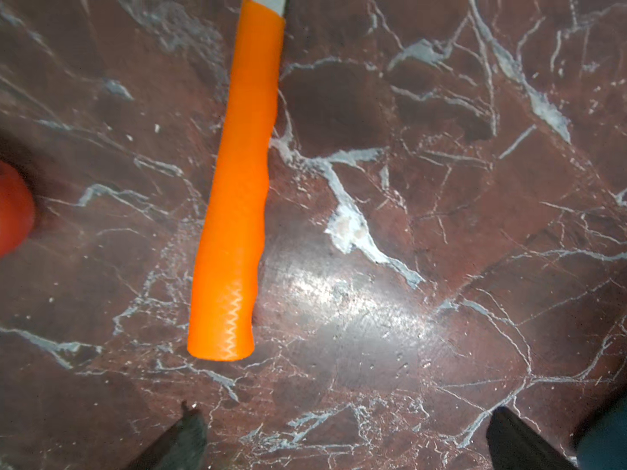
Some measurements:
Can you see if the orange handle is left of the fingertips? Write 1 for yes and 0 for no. 1
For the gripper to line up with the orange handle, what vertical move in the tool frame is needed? Up by 5.3 centimetres
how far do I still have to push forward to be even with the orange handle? 5.8 centimetres
